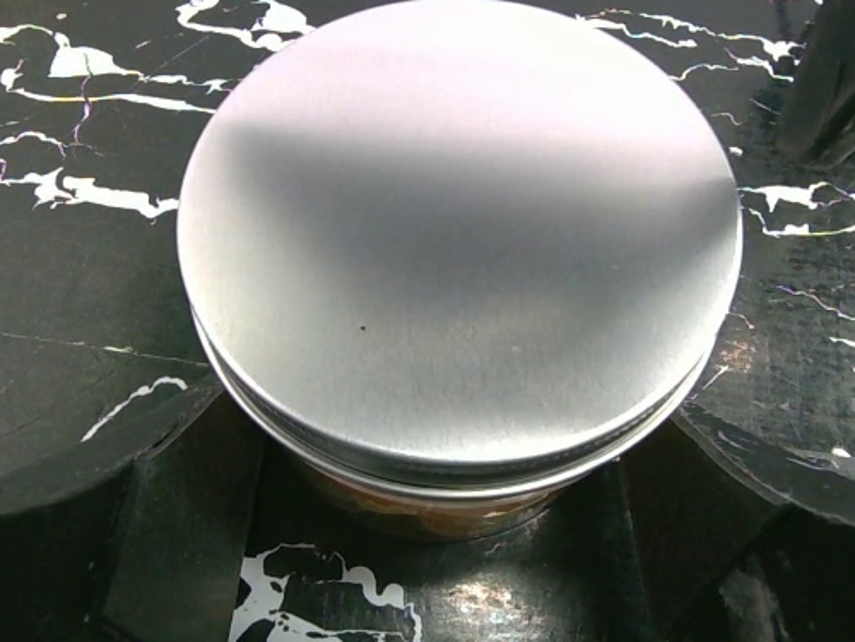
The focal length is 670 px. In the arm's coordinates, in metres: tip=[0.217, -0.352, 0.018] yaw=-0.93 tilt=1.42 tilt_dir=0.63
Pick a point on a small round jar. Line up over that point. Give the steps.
Small round jar: at (460, 213)
Spot straight below the gripper: (448, 383)
Error right in the picture ~ -0.001 m
Error up in the picture ~ -0.002 m
Picture right, in the arm's axes = (cos(yaw), sin(yaw)) = (cos(-0.93), sin(-0.93)) = (0.598, -0.802)
Picture up, in the arm's axes = (-sin(yaw), cos(yaw)) = (0.802, 0.598)
Move = error right * picture right + error up * picture up = -0.001 * (0.598, -0.802) + (-0.002) * (0.802, 0.598) = (-0.002, 0.000) m
Goal = tip + move = (0.217, -0.352) + (-0.002, 0.000) = (0.215, -0.352) m
Length of the move = sqrt((-0.002)**2 + 0.000**2) = 0.002 m
Lined up before moving (within 0.02 m)? 0.002 < 0.02, so yes
